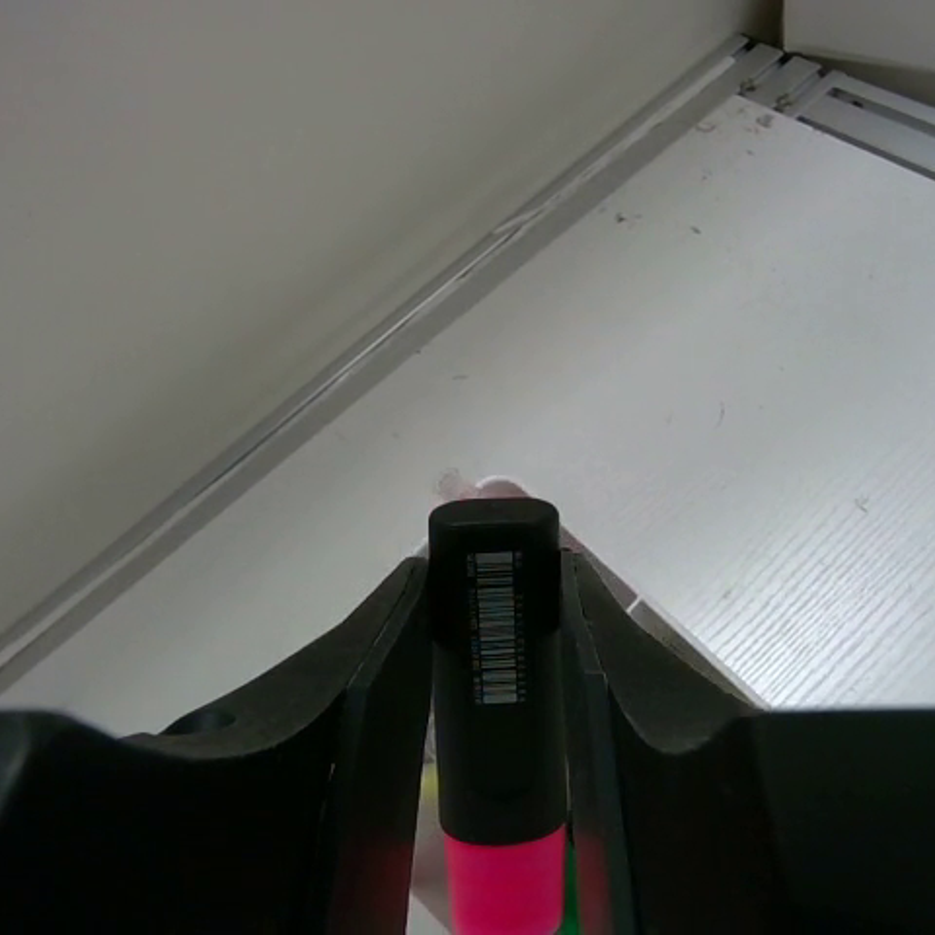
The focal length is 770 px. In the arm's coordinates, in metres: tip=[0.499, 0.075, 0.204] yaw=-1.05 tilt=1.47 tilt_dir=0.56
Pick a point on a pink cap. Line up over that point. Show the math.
Pink cap: pixel (507, 887)
Where the gripper would land: (498, 572)
Gap right in the image ≈ -0.014 m
Gap up in the image ≈ -0.050 m
Image right, in the arm's axes = (cos(yaw), sin(yaw)) = (cos(-1.05), sin(-1.05)) = (0.498, -0.867)
Image up, in the arm's axes = (-sin(yaw), cos(yaw)) = (0.867, 0.498)
Move = gap right * image right + gap up * image up = -0.014 * (0.498, -0.867) + (-0.050) * (0.867, 0.498) = (-0.050, -0.013) m
New position = tip + move = (0.499, 0.075) + (-0.050, -0.013) = (0.449, 0.062) m
Length of the move = sqrt((-0.050)^2 + (-0.013)^2) = 0.052 m
Already lined up (within 0.02 m)? 0.052 >= 0.02, so no
